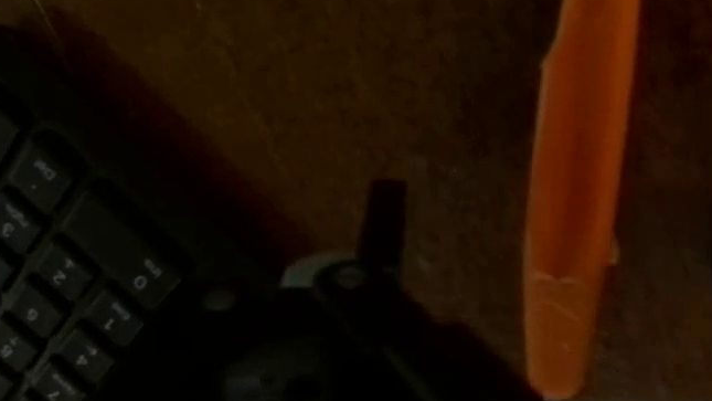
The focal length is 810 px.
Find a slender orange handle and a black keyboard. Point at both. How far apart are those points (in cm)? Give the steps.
Slender orange handle: at (587, 74), depth ≈ 15.2 cm
Black keyboard: at (33, 242), depth ≈ 22.2 cm
Offset in the image plane ≈ 14.3 cm
Depth offset = 22.2 − 15.2 = 7.0 cm
Total distance = √(offset in the image plane² + depth offset²) = √(14.3² + 7.0²) = 15.9 cm
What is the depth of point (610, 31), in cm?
14.8
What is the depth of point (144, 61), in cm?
20.6
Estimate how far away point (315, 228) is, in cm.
20.8
